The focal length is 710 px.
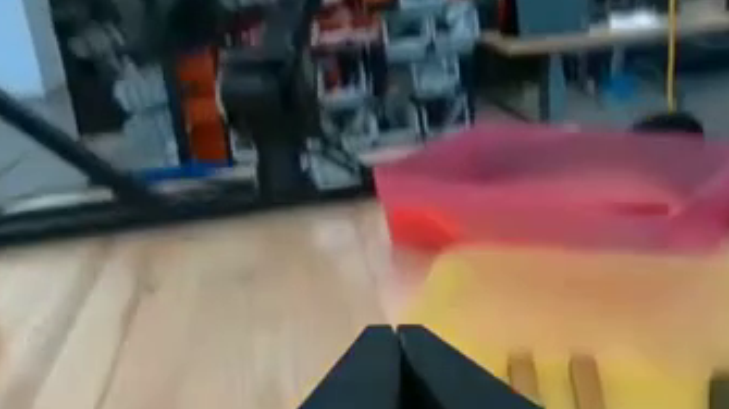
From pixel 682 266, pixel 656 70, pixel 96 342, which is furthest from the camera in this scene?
pixel 656 70

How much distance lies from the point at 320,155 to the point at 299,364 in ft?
1.170

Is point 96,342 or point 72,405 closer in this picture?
point 72,405

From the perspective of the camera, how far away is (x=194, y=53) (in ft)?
1.626

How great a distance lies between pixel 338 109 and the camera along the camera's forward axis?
2302 millimetres

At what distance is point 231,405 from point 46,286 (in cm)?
28.7

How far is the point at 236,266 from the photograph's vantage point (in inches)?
24.27

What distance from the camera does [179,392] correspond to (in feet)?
1.423

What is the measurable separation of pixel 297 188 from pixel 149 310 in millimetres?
243

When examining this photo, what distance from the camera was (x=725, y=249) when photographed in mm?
557

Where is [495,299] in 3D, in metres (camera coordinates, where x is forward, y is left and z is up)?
(0.432, -0.079, -0.058)

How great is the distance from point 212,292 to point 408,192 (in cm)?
18.4

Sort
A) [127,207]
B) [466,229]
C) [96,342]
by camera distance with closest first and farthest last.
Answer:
[96,342], [466,229], [127,207]

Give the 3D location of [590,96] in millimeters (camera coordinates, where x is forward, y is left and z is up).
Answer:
(3601, -1123, 535)

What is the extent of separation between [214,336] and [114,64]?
8.73 inches

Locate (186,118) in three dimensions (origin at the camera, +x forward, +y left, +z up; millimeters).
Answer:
(2579, 665, 317)

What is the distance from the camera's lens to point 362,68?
2.263 m

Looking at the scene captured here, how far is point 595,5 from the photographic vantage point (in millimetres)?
2253

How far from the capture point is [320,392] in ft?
0.257

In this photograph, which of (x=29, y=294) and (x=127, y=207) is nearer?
(x=29, y=294)

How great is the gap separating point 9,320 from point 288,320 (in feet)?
0.775

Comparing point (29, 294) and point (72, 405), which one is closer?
point (72, 405)

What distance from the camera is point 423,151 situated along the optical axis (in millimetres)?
685
